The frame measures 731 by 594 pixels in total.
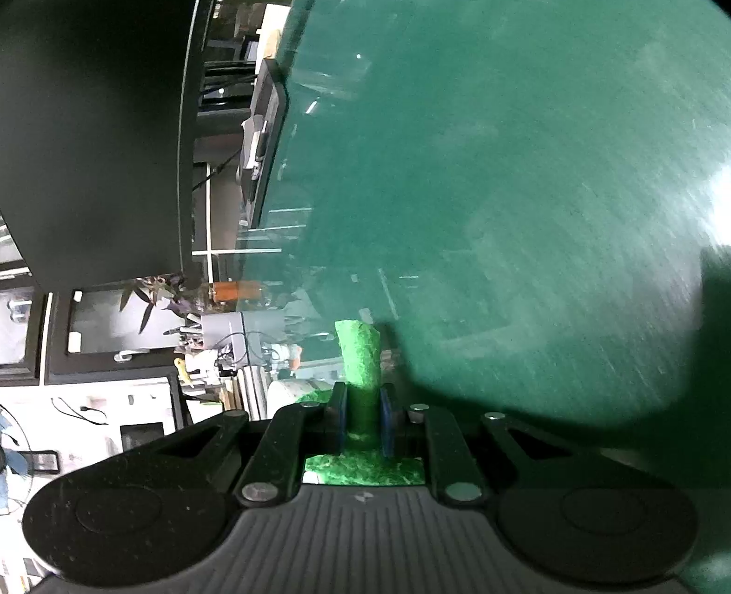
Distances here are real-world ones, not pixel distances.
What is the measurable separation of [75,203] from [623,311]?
56.3cm

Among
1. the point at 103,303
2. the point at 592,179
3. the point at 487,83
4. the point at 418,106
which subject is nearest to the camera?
the point at 592,179

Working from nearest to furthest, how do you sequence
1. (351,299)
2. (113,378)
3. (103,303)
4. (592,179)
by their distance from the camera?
(592,179) → (351,299) → (113,378) → (103,303)

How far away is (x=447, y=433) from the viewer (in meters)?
0.077

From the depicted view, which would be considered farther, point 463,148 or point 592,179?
point 463,148

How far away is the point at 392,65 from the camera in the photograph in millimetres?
157

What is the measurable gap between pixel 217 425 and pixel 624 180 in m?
0.120

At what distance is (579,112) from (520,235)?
4.5cm

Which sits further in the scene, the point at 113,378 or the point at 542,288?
the point at 113,378

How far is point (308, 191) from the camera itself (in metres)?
0.281

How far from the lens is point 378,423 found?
0.115 meters

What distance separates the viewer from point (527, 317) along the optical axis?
10.2 cm

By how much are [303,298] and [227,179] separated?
2057 mm

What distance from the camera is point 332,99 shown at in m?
0.230

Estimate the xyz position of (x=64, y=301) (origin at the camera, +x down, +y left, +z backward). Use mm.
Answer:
(3, 1275, -1058)

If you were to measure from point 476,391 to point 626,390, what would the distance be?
6.1cm

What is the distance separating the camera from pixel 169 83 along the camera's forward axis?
11.17 inches

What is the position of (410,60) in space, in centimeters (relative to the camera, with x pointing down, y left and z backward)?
(-11.9, -2.3, -14.4)

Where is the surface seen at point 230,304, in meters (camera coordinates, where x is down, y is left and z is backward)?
(0.015, 0.310, -0.757)

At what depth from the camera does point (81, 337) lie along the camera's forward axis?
3.492 feet

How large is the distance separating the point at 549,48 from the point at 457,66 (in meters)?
0.046

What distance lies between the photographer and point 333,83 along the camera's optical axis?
22.8 centimetres
